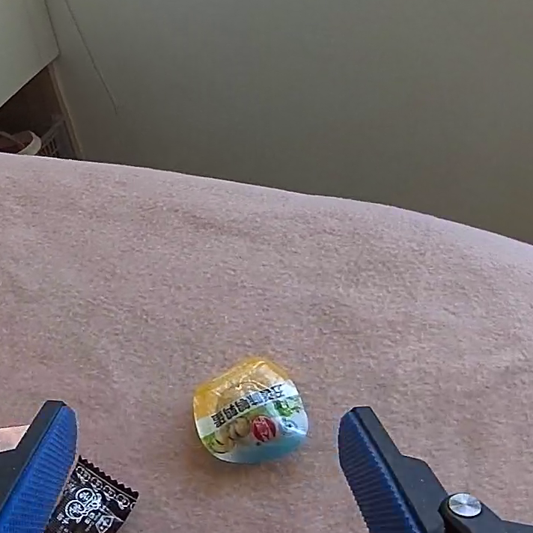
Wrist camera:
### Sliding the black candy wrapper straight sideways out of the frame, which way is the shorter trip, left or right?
left

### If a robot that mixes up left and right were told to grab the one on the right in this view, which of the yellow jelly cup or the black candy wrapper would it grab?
the black candy wrapper

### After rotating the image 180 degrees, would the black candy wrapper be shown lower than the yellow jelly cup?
no

